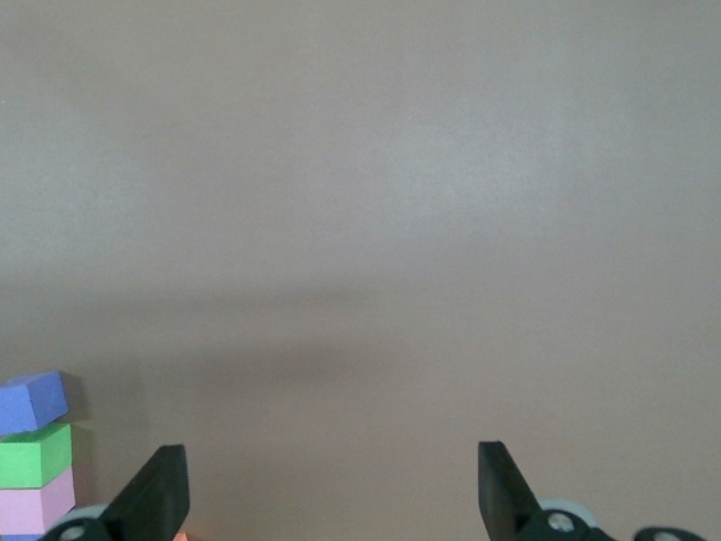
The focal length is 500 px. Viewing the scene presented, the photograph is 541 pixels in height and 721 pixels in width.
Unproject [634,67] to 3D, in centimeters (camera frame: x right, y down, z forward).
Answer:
(33.2, -24.6, 58.8)

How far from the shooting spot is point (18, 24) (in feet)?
2.060

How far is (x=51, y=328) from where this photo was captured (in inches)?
26.23

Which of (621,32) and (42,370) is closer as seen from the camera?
(621,32)

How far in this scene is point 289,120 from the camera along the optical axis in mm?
620

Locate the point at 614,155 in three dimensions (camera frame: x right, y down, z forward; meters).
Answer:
(0.312, -0.142, 0.600)

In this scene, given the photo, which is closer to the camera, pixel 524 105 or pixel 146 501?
pixel 146 501

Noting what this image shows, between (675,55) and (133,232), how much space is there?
2.327ft

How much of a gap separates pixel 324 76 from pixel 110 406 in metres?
0.521

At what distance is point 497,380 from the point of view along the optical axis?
63.9cm

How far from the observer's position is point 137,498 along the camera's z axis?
118mm

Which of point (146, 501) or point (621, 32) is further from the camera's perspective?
point (621, 32)

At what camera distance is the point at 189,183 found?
2.085 feet

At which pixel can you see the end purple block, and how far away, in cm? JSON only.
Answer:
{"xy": [26, 403], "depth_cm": 61.0}

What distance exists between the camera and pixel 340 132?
2.027 ft

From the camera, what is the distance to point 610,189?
605mm

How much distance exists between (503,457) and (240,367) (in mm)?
564

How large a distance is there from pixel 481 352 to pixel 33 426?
22.36 inches
